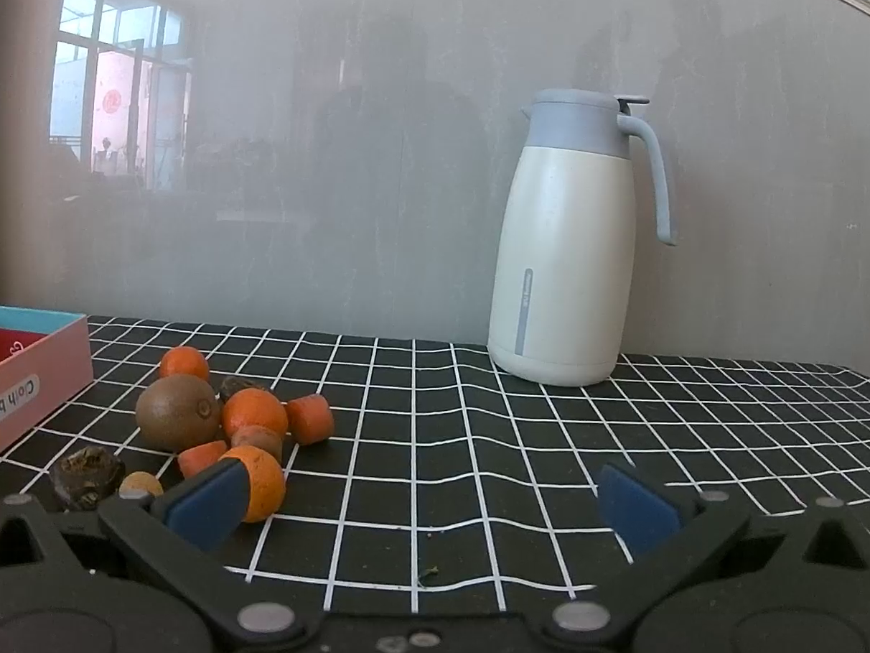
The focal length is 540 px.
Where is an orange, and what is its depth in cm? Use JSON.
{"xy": [263, 482], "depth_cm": 25.4}
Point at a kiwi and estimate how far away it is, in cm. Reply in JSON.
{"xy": [177, 413], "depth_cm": 29.0}
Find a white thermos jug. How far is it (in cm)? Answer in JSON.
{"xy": [571, 243], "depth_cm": 43.6}
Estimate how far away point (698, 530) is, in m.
0.074
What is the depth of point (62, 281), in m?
0.573
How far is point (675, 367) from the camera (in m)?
0.549
